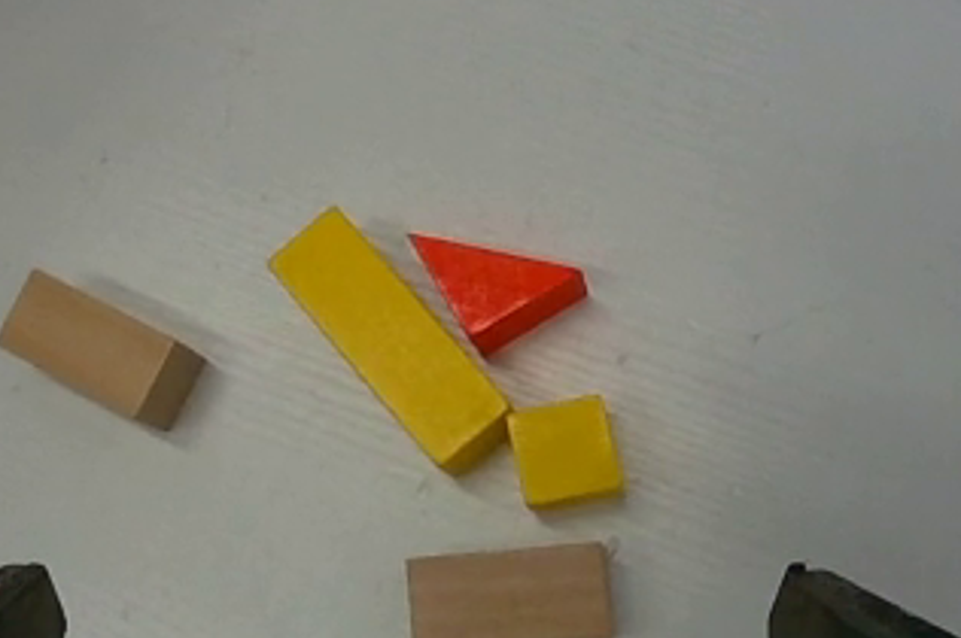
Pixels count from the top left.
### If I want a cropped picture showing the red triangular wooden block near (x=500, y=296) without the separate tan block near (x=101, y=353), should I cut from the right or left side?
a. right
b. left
b. left

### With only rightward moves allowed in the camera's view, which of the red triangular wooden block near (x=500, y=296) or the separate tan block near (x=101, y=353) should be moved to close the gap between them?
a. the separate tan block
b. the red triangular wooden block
a. the separate tan block

